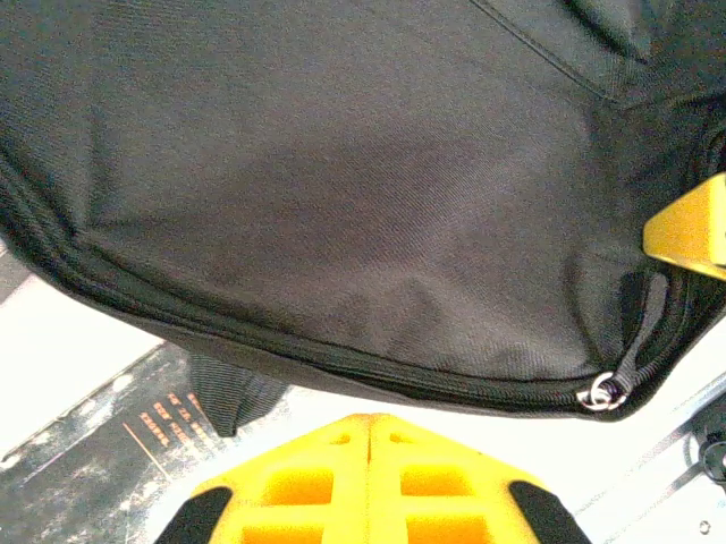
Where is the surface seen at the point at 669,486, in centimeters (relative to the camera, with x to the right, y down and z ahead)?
(21.1, 15.0, 30.5)

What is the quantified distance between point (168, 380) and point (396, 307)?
0.396 ft

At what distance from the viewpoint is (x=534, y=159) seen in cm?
24.6

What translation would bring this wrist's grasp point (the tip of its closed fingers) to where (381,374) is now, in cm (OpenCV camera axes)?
(0.7, 1.7, 12.7)

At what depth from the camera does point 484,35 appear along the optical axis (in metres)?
0.24

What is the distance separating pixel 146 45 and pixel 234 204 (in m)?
0.08

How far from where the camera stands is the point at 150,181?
20.1 centimetres

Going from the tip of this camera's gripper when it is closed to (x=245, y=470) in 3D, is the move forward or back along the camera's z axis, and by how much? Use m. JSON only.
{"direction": "back", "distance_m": 0.024}

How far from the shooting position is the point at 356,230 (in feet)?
0.72

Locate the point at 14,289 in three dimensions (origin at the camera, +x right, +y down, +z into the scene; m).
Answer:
(-0.163, 0.009, 0.206)

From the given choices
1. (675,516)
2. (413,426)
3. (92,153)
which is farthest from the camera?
(675,516)

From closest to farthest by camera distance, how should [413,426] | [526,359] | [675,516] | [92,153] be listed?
[413,426], [92,153], [526,359], [675,516]

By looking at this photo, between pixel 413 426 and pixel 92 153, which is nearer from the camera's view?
pixel 413 426

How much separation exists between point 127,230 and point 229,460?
12.4cm

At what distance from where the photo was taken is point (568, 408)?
24.0 cm

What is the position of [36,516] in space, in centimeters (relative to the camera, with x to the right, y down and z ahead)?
(-15.0, 11.3, 20.2)

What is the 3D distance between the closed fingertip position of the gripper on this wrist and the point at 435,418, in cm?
18.2

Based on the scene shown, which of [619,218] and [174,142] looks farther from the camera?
[619,218]

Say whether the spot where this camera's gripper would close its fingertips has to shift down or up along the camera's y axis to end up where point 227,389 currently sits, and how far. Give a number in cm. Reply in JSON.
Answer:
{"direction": "down", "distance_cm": 2.7}

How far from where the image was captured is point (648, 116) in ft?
0.85

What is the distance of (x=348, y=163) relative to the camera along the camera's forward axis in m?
0.22

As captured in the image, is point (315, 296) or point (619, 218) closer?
point (315, 296)

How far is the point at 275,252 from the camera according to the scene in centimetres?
21.2

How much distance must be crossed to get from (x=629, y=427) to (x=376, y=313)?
8.24 inches

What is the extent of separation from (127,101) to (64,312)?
10.8 centimetres

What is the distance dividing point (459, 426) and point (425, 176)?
150mm

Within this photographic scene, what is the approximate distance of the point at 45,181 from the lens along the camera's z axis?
19.0 cm
